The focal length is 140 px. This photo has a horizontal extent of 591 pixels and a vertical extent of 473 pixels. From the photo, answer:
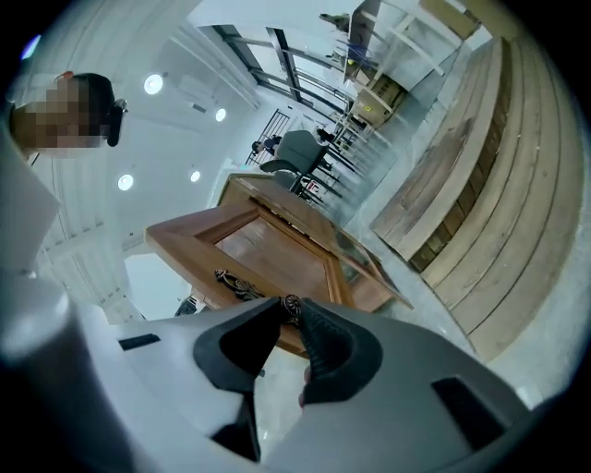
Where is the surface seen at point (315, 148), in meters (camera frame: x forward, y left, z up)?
(1.292, -0.228, 0.837)

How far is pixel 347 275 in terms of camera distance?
800 millimetres

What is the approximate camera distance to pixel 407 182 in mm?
533

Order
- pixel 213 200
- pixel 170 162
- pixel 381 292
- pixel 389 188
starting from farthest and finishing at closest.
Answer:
pixel 170 162
pixel 389 188
pixel 381 292
pixel 213 200

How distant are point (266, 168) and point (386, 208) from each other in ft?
2.46

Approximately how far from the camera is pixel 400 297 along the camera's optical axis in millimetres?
370

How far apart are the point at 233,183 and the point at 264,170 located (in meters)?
0.61

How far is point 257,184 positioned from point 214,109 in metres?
6.70

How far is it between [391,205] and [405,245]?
0.27 metres

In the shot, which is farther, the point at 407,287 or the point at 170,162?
the point at 170,162

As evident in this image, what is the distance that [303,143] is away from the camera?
1283mm

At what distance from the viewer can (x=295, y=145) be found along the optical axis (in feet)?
4.29

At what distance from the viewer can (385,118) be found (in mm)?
1266

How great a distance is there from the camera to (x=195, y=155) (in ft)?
16.32

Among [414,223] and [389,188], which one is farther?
[389,188]

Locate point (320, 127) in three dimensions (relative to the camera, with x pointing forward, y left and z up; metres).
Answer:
(4.364, -1.020, 3.736)

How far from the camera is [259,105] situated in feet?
16.18
